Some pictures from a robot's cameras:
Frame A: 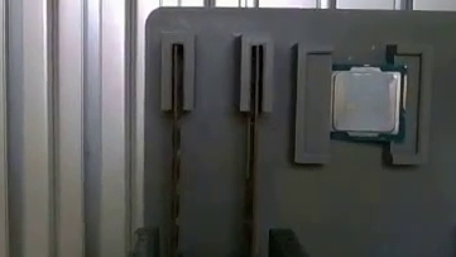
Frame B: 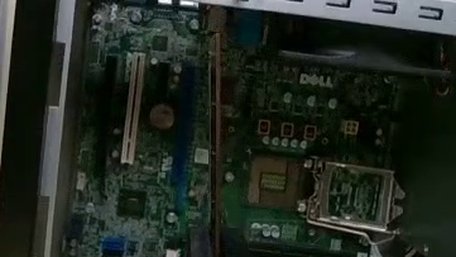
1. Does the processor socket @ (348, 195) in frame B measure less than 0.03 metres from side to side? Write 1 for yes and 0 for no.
0
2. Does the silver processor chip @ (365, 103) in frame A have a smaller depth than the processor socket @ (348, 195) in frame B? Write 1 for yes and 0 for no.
1
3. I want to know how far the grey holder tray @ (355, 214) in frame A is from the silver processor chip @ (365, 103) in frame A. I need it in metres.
0.057 metres
